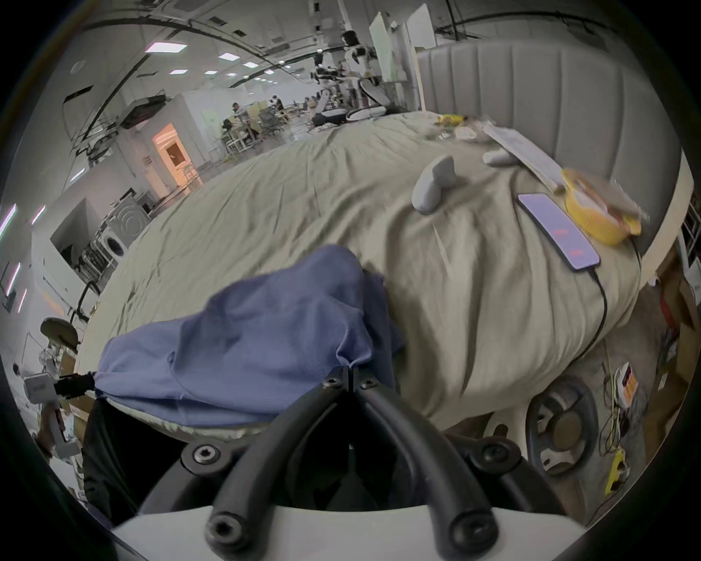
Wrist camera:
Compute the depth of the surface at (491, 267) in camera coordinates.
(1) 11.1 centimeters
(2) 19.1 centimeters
(2) 19.1 centimeters
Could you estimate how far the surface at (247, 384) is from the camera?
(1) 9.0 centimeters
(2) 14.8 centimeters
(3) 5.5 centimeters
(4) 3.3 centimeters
(2) 14.8 centimeters
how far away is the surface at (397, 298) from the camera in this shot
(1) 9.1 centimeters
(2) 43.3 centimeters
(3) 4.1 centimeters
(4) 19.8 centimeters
(4) 19.8 centimeters
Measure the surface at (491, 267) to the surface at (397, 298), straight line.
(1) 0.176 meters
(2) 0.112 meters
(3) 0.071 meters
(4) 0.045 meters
(2) 0.112 meters
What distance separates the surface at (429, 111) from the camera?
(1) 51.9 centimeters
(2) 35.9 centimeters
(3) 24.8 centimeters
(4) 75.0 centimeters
(4) 75.0 centimeters
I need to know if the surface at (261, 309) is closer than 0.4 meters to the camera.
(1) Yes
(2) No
(1) Yes
